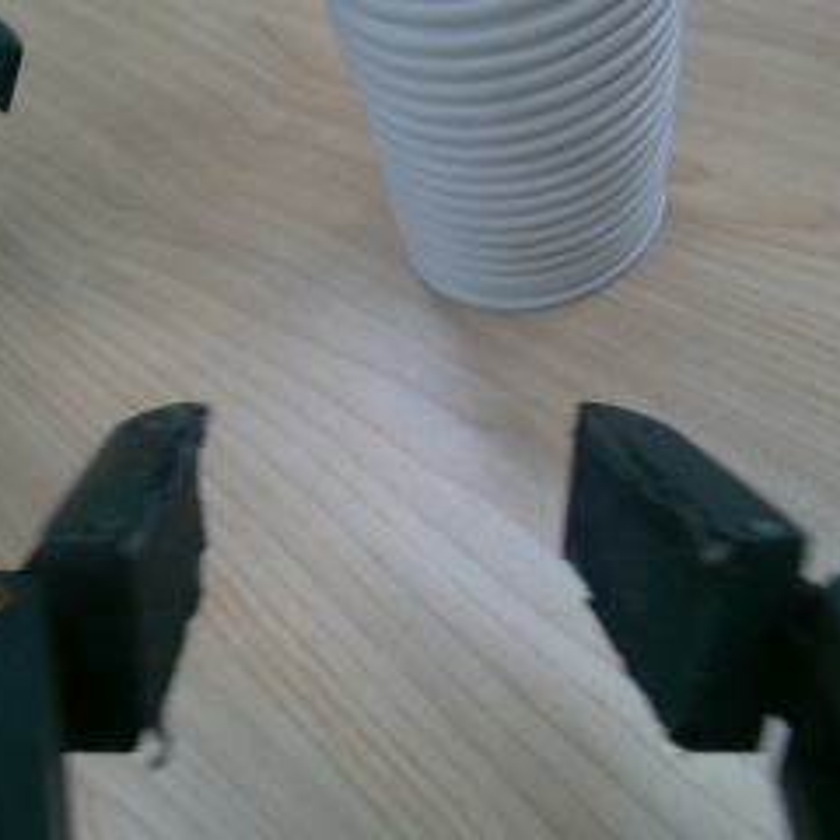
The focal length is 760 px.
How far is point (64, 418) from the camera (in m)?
0.235
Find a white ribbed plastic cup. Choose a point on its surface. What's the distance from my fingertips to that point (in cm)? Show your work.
Where the fingertips would meet: at (383, 463), depth ≈ 11.2 cm
White ribbed plastic cup: at (512, 89), depth ≈ 14.2 cm
Forward = object depth - fingertip depth = 14.2 - 11.2 = 3.0 cm
Right of the fingertips ≈ 2.7 cm
Down from the fingertips ≈ -6.8 cm
Total distance = √(forward² + right² + down²) = √(3.0² + 2.7² + (-6.8)²) = 7.9 cm
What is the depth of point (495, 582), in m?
0.172
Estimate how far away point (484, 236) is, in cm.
18.0
